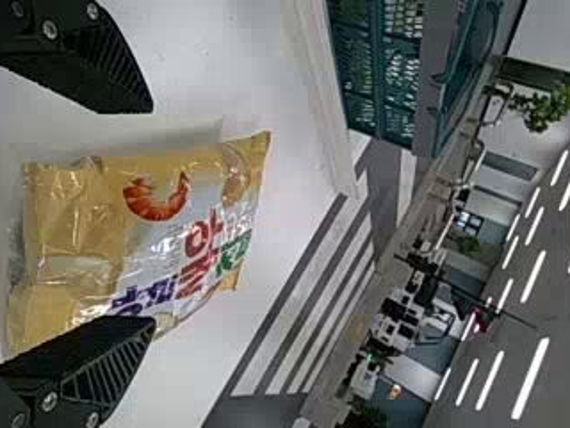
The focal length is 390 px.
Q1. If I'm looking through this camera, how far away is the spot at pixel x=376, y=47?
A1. Looks like 0.44 metres.

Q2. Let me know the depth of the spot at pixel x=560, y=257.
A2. Depth: 6.90 metres.

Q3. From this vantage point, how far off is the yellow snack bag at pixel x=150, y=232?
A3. It's about 0.27 metres away.

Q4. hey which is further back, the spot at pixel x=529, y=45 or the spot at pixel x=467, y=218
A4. The more distant is the spot at pixel x=467, y=218.

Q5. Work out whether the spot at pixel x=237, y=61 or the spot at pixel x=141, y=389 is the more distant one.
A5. The spot at pixel x=141, y=389 is further away.

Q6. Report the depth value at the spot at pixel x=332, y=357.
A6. 6.46 metres.

